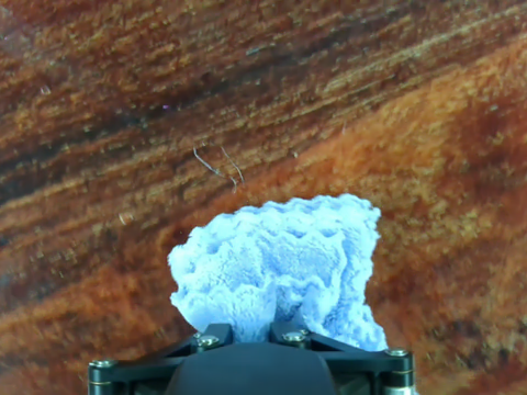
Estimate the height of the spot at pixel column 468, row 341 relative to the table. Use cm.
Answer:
0.0
